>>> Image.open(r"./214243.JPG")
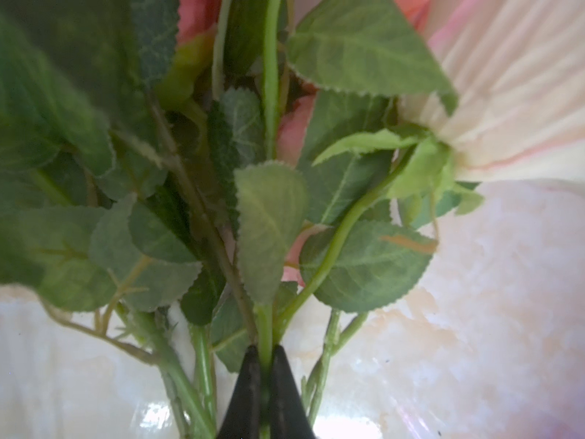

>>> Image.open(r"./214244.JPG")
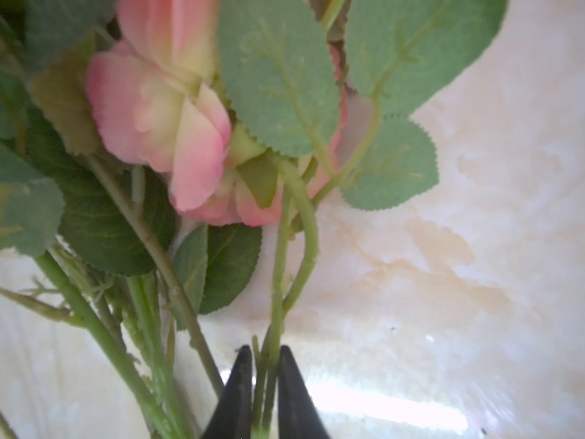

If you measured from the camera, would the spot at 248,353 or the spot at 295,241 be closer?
the spot at 248,353
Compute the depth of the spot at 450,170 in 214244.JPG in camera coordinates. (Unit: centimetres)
10.6 cm
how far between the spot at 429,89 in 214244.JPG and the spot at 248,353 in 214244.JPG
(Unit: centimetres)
9.5 cm
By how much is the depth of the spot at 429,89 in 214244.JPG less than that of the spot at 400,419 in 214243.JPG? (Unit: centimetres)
8.2 cm
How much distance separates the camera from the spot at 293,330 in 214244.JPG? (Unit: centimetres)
11.2 cm
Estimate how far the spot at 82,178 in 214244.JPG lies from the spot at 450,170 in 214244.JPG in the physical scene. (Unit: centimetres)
13.3 cm
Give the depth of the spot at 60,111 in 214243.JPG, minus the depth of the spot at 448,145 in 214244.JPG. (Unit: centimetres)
-5.0 cm
